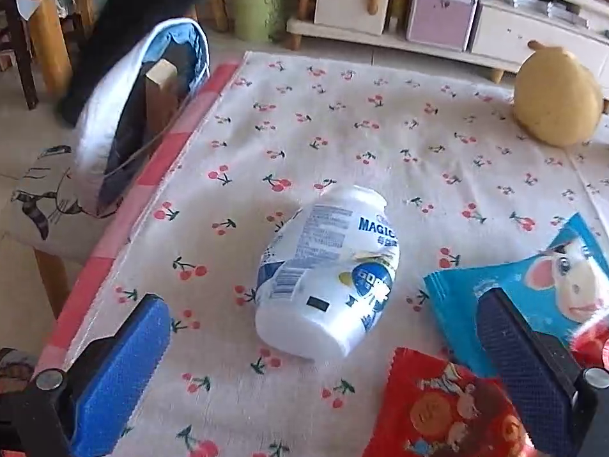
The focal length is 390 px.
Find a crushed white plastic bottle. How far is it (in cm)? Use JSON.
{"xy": [326, 272], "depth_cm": 15.4}
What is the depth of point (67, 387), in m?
0.061
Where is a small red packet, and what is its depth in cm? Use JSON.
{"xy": [443, 420], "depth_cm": 12.4}
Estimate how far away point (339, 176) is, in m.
0.241
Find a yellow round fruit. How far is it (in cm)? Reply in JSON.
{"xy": [556, 96], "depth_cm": 25.8}
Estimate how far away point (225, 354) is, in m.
0.154
